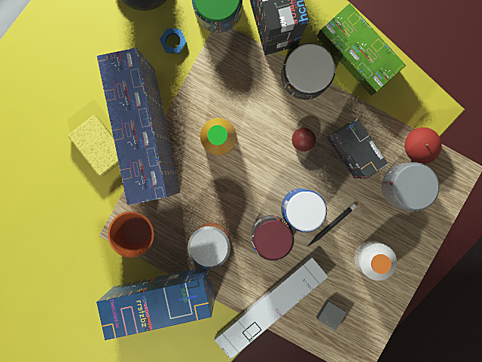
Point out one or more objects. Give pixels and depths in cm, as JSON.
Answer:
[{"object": "cup", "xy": [130, 234], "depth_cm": 167.8}, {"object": "can", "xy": [209, 246], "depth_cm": 156.1}]

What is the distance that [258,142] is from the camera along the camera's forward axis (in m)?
1.681

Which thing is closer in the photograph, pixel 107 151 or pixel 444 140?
pixel 107 151

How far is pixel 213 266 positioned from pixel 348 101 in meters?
0.364

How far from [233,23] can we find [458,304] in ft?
3.011

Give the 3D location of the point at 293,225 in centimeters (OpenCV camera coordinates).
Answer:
(7.9, 6.7, 153.1)

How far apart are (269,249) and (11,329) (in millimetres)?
471

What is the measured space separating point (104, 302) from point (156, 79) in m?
0.392

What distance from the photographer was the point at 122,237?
1.662 m

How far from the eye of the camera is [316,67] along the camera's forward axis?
61.41 inches

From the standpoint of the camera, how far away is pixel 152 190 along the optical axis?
1.383 m

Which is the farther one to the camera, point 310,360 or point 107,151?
point 310,360

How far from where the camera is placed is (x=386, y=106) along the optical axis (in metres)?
1.681

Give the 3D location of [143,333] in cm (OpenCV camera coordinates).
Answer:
(-16.2, 25.4, 168.4)

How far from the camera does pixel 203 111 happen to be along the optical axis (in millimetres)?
1681

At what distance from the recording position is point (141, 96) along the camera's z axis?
1381 mm

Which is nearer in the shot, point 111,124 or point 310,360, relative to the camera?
point 111,124

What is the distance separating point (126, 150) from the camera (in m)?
1.382
